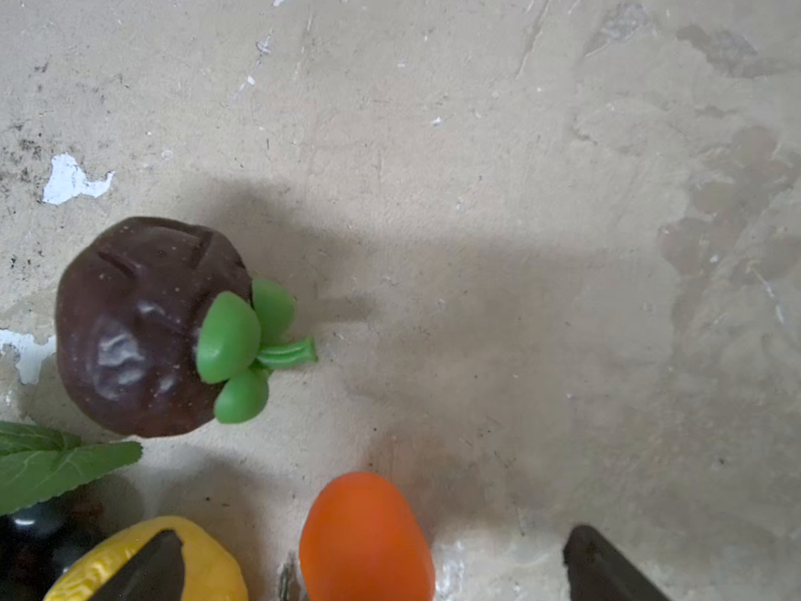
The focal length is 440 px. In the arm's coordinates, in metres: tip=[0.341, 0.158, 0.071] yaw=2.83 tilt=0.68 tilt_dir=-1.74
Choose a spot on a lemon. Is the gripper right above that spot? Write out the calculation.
Lemon: at (216, 594)
Where the gripper would land: (381, 529)
Offset right in the image ~ -0.048 m
Offset up in the image ~ -0.021 m
Image right, in the arm's axes = (cos(yaw), sin(yaw)) = (cos(2.83), sin(2.83)) = (-0.952, 0.307)
Image up, in the arm's axes = (-sin(yaw), cos(yaw)) = (-0.307, -0.952)
Move = offset right * image right + offset up * image up = -0.048 * (-0.952, 0.307) + (-0.021) * (-0.307, -0.952) = (0.052, 0.005) m
Goal = tip + move = (0.341, 0.158) + (0.052, 0.005) = (0.393, 0.163) m
Length of the move = sqrt(0.052**2 + 0.005**2) = 0.052 m
Lined up (within 0.02 m)? 0.052 >= 0.02, so no
